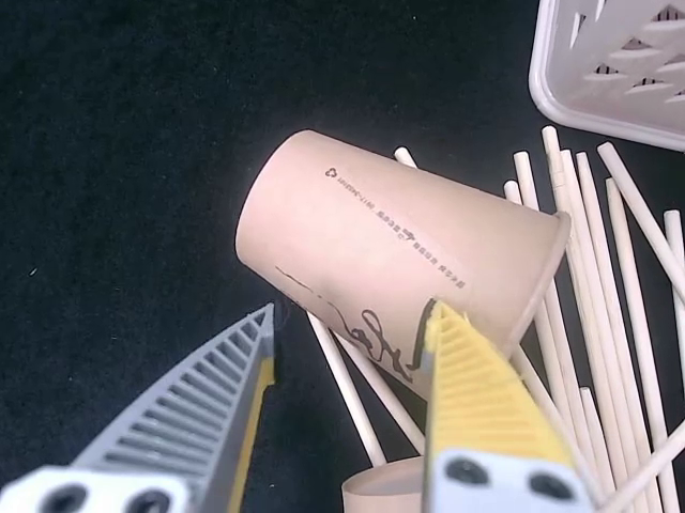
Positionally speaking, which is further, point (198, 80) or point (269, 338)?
point (198, 80)

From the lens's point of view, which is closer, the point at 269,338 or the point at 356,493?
the point at 269,338

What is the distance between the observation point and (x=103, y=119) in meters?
0.193

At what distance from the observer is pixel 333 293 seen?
0.487ft

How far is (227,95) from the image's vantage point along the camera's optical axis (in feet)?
0.644

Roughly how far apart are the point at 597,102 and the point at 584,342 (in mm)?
94

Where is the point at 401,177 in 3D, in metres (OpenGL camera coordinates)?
(0.021, 0.021, -0.145)

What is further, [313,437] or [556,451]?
[313,437]

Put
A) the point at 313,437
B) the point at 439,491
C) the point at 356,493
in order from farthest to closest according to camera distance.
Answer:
the point at 313,437 > the point at 356,493 > the point at 439,491

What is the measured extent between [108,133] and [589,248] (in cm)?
19.6

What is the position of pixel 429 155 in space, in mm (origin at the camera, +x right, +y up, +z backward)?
(41, 39, -199)

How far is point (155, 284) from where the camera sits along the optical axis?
188 mm

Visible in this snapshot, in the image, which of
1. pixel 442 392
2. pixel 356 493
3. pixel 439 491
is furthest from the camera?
pixel 356 493

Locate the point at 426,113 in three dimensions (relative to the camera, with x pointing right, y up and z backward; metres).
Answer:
(0.040, 0.056, -0.200)

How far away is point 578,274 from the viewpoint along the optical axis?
194 millimetres

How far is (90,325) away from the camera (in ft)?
0.609

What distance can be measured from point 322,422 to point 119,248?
0.103 m

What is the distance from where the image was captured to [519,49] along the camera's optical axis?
20.5 cm

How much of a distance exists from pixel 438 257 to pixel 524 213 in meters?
0.030

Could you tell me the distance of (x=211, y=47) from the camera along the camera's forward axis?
0.198 metres

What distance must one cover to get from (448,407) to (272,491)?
0.383 feet

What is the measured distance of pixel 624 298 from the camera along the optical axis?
19.7 cm

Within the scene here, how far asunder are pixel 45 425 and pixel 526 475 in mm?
174
